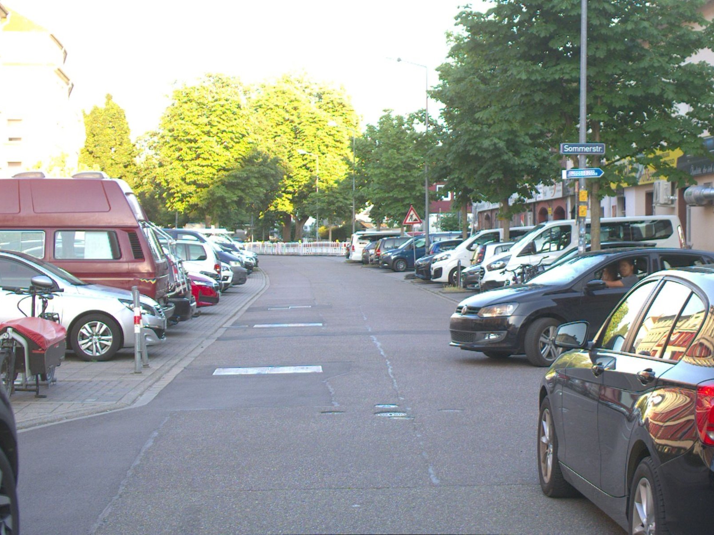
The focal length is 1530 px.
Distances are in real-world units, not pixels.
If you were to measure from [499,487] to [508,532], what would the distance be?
148 cm

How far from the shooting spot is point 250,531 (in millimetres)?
8009

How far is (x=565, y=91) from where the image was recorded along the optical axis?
3053cm

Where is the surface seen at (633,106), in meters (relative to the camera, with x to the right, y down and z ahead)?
(5.49, -3.18, 30.23)

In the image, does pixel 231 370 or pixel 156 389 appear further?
pixel 231 370

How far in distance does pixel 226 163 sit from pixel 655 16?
50.1m

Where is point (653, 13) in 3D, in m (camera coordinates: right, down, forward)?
(6.04, -5.16, 31.04)

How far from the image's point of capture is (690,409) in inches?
229

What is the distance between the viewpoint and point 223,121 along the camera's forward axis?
7821cm

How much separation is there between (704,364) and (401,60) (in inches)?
2128

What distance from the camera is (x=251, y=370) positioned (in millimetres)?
18457

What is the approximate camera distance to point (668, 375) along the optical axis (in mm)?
6074

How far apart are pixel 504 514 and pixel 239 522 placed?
1502mm

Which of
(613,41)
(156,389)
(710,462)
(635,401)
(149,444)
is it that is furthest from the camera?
(613,41)

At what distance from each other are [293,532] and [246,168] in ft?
229

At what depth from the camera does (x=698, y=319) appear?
6.54 metres

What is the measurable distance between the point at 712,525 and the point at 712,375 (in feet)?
1.84

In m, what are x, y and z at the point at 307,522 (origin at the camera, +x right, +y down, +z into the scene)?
(-0.27, 1.40, 8.47)

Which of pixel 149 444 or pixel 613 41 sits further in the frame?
pixel 613 41

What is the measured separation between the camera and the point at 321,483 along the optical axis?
969cm

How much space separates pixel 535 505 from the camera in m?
8.85

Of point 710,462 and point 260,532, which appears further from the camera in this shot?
point 260,532

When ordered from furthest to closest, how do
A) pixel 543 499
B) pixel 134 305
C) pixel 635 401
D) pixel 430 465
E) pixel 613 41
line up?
pixel 613 41
pixel 134 305
pixel 430 465
pixel 543 499
pixel 635 401
